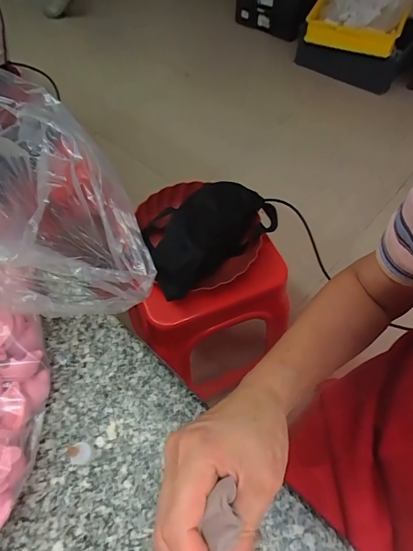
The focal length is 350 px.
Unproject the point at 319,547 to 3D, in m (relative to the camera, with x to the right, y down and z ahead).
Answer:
(0.078, 0.187, 0.239)

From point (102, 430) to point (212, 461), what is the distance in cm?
12.6

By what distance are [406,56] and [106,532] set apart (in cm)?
207.9

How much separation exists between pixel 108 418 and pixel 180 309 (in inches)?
12.48

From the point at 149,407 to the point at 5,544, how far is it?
0.131 meters

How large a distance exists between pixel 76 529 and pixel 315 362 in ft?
0.706

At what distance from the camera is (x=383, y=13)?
1.546 metres

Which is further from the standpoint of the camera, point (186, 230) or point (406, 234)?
point (186, 230)

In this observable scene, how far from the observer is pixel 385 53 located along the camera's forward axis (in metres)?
1.565

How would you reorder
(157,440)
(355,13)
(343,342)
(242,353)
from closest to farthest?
(157,440) < (343,342) < (242,353) < (355,13)

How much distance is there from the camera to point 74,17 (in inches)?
71.53

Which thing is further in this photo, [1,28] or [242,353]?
[242,353]

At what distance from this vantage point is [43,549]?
9.56 inches

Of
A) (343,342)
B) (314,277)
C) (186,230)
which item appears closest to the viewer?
(343,342)

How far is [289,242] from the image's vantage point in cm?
117.3

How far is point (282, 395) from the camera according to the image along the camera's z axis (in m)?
0.241

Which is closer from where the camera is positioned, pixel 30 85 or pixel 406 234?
pixel 406 234

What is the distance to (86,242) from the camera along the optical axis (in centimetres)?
28.7

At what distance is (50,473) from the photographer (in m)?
0.267

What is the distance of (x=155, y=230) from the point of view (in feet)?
2.205

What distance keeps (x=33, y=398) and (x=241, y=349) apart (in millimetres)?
822

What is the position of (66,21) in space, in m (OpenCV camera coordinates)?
(-0.706, -1.281, 1.758)

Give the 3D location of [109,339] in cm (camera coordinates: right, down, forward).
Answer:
(-9.0, 5.9, 32.1)
